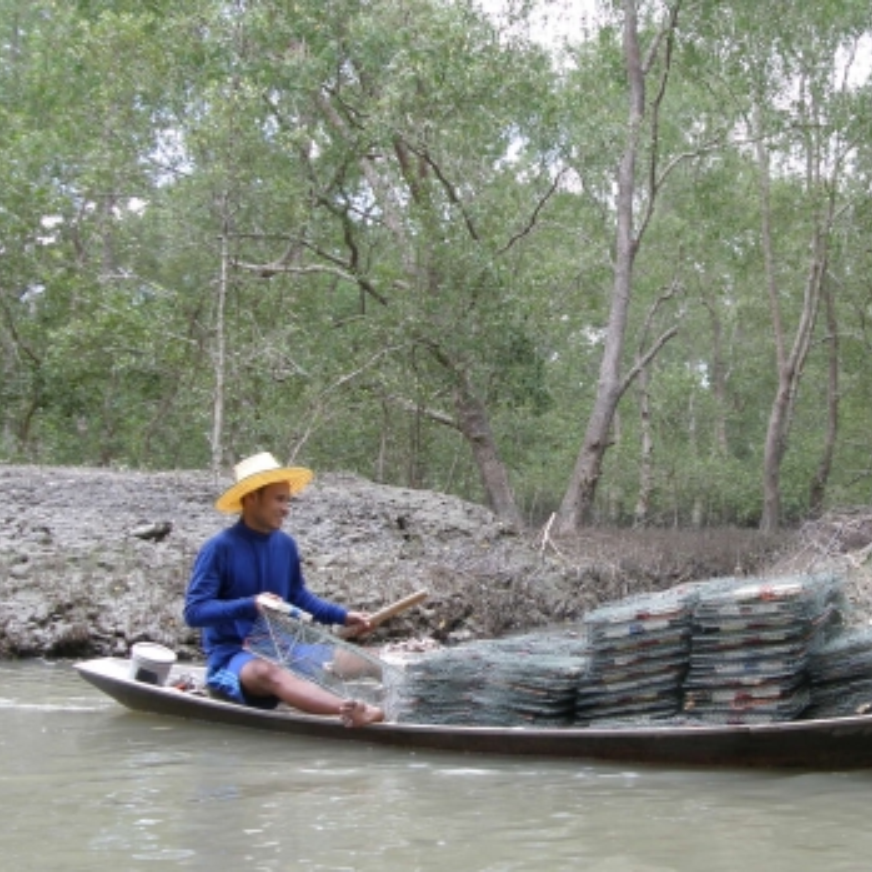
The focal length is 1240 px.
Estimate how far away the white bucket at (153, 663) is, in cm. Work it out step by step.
Endpoints: (129, 659), (177, 659)
Physical span: about 26.7 cm
Span in the image = 177 - 129 = 48 px
Distance = focal length * physical span / span in the image = 1240 * 26.7 / 48 = 689.8 cm
